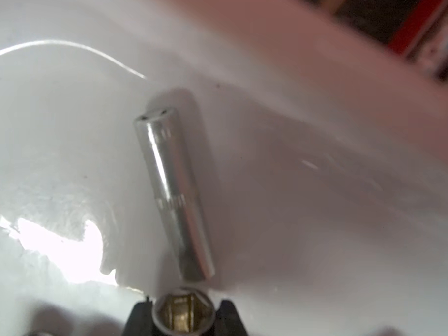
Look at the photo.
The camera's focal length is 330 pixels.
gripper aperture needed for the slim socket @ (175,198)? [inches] 0.5 inches
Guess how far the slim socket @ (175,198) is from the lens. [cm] 9.1 centimeters
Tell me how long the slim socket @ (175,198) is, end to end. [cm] 4.9 centimeters
